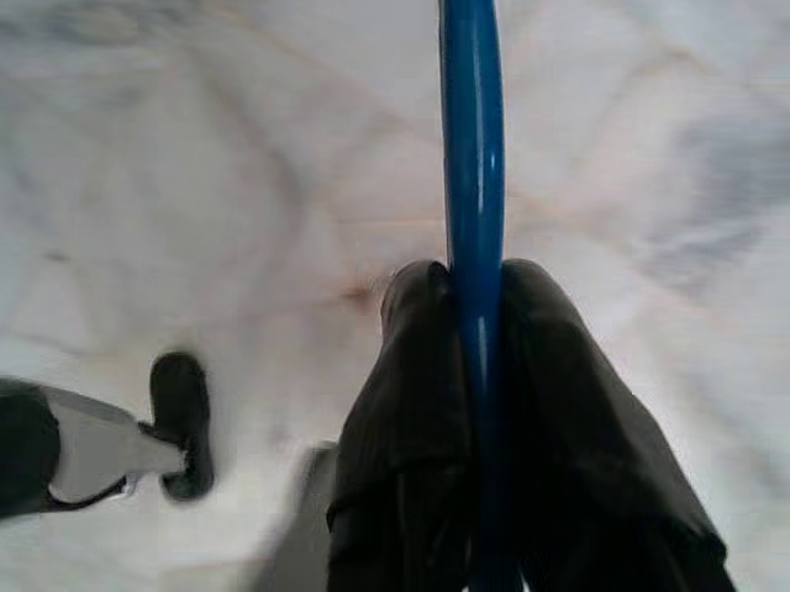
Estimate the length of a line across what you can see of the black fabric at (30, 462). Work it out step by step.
Physical size ≈ 8.7 cm
Edges: (30, 385), (30, 512)
Apparent size = 512 − 385 = 127 px
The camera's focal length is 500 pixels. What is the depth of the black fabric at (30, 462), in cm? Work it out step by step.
Distance = focal length × physical size / apparent size = 500 × 8.7 / 127 = 34.3 cm
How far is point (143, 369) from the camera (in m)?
0.669
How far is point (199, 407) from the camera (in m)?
0.632
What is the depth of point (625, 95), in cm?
61.7
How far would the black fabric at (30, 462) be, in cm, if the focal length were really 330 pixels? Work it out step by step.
Distance = focal length × physical size / apparent size = 330 × 8.7 / 127 = 22.6 cm
